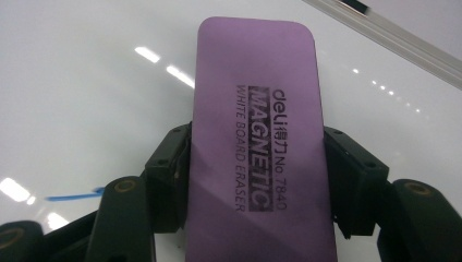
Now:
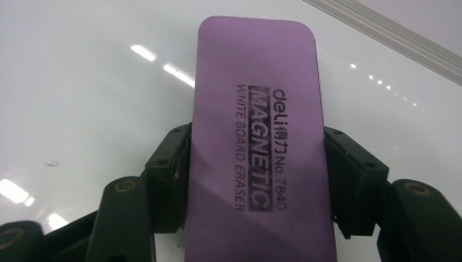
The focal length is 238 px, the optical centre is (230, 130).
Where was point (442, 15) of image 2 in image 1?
out of view
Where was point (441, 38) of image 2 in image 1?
out of view
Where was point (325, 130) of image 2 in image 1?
on the gripper
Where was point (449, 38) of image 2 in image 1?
out of view
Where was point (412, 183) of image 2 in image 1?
on the gripper
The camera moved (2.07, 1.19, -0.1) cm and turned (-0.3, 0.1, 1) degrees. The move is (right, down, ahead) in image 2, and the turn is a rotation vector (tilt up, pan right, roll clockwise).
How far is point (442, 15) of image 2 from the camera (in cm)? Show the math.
In image 1: out of view, so can't triangulate
Depth: about 16.2 cm
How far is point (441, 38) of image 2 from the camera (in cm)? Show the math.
In image 1: out of view, so can't triangulate
Depth: about 15.3 cm
